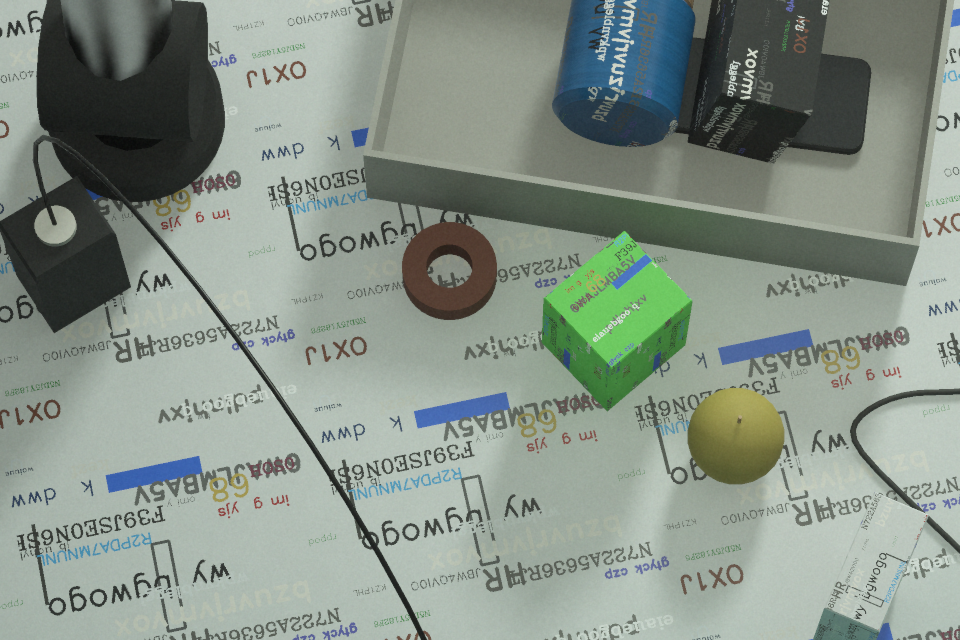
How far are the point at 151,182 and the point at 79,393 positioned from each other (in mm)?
154

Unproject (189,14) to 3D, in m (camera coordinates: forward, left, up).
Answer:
(2.188, 0.195, 0.205)

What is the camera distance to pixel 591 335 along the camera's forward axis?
7.078 ft

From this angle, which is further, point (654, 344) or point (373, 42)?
point (373, 42)

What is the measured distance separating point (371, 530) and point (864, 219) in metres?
0.408

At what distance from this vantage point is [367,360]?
2.244m

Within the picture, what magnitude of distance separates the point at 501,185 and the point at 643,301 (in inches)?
5.33

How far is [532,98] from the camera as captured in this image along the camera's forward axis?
2310 mm

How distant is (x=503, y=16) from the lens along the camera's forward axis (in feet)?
7.652

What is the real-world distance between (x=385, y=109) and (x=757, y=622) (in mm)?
437

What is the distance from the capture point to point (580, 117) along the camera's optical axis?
2254 mm

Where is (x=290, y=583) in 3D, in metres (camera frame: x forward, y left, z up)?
(2.189, 0.127, -0.177)

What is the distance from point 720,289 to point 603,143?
133 mm

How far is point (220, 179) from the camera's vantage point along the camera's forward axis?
7.520ft

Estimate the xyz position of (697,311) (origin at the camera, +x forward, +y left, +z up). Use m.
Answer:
(2.256, -0.150, 0.006)

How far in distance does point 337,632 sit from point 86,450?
21.5cm

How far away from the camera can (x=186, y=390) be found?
7.340 feet

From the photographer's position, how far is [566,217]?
225.6 cm

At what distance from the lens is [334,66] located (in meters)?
2.322
